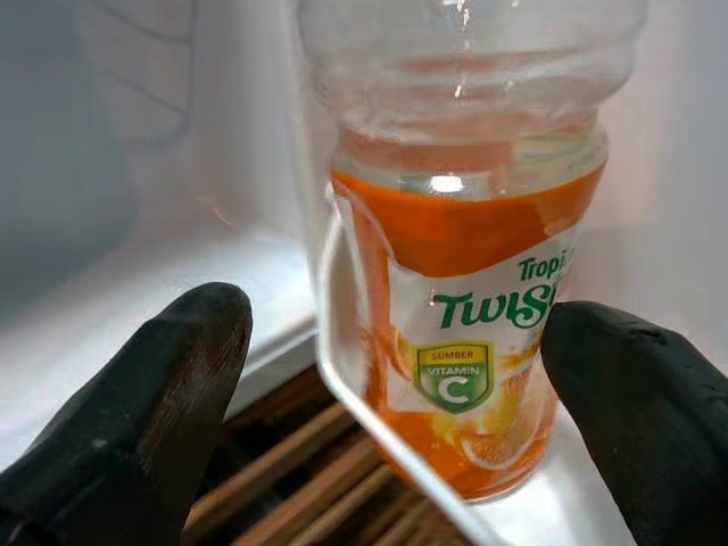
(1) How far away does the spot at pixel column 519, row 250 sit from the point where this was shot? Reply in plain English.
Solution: From the lens, the spot at pixel column 519, row 250 is about 89 millimetres away.
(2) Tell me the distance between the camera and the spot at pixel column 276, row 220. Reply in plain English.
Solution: The photo places the spot at pixel column 276, row 220 at a depth of 309 millimetres.
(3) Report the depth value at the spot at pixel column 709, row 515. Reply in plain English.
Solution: From the lens, the spot at pixel column 709, row 515 is about 60 millimetres away.
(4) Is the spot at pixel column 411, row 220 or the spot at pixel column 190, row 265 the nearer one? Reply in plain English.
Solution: Of the spot at pixel column 411, row 220 and the spot at pixel column 190, row 265, nearest the camera position is the spot at pixel column 411, row 220.
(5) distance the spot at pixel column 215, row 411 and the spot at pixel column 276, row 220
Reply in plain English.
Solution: The real-world distance between the spot at pixel column 215, row 411 and the spot at pixel column 276, row 220 is approximately 237 millimetres.
